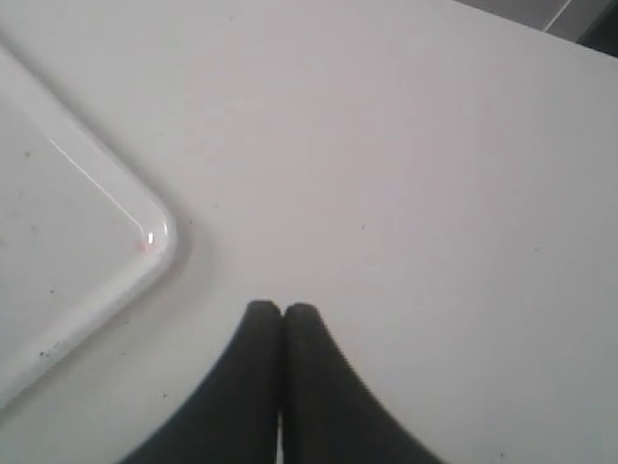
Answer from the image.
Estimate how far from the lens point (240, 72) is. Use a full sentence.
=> The camera is separated from point (240, 72) by 0.403 m.
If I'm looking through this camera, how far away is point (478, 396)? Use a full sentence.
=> The distance between the lens and point (478, 396) is 0.342 m.
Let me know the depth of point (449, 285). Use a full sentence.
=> The estimated depth of point (449, 285) from the camera is 0.367 m.
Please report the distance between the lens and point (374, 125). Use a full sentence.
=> Relative to the camera, point (374, 125) sits at a depth of 0.408 m.
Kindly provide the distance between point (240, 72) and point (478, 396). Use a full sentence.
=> The 3D distance between point (240, 72) and point (478, 396) comes to 0.246 m.
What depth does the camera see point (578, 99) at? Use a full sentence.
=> From the viewpoint of this photo, point (578, 99) is 0.463 m away.
